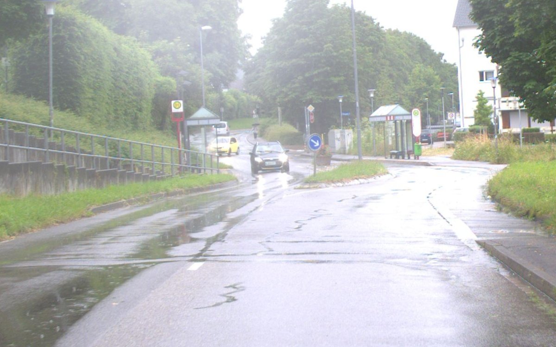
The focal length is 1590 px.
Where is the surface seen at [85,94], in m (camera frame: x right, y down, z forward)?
(-6.57, -2.69, 54.43)

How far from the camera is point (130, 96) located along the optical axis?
65738 millimetres

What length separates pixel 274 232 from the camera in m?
23.4

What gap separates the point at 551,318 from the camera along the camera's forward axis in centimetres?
1271

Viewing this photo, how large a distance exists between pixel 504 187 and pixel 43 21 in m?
16.0

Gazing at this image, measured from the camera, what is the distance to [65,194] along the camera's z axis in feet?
112

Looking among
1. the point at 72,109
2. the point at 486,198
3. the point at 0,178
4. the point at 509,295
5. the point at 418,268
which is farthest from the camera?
the point at 72,109

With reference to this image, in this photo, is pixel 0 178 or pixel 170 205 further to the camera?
pixel 170 205

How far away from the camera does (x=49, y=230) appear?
26.6 m

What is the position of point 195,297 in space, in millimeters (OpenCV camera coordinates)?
(-736, 1099, 14203)

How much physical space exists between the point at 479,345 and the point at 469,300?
2.90 metres

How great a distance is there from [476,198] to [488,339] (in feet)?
80.4

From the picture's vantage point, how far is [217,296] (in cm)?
1418

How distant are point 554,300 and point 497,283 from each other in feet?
3.92

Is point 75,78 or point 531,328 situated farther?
point 75,78

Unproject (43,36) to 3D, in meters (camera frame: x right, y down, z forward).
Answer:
(-7.11, -4.13, 48.42)

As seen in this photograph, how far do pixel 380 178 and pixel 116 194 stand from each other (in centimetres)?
1416

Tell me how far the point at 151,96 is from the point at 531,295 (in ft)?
186

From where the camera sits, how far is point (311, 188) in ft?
136

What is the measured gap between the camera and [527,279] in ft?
54.3

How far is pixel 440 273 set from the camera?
662 inches

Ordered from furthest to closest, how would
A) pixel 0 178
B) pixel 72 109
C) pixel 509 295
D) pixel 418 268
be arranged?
pixel 72 109
pixel 0 178
pixel 418 268
pixel 509 295

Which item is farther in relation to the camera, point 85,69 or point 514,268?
point 85,69
